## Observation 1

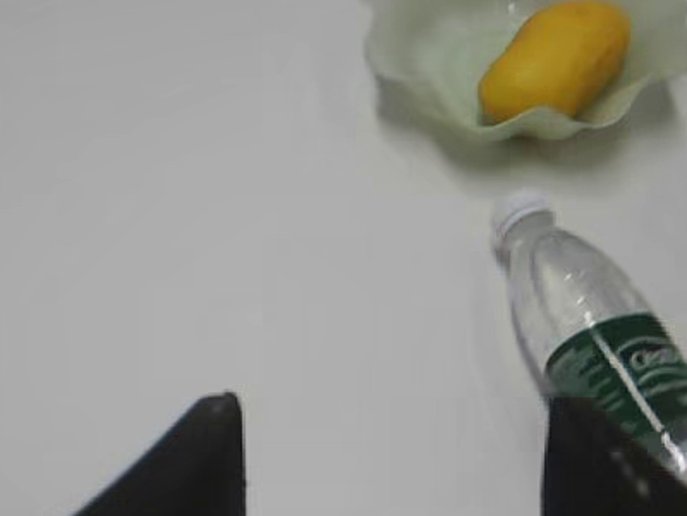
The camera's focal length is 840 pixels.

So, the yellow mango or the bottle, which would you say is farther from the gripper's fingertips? yellow mango
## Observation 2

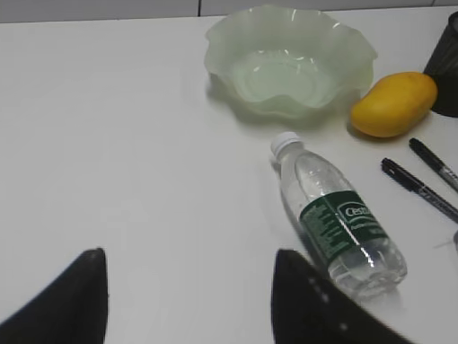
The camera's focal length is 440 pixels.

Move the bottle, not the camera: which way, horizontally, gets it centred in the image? left
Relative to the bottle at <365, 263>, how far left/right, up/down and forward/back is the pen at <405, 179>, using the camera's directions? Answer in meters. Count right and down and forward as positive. (0.090, -0.063, 0.114)
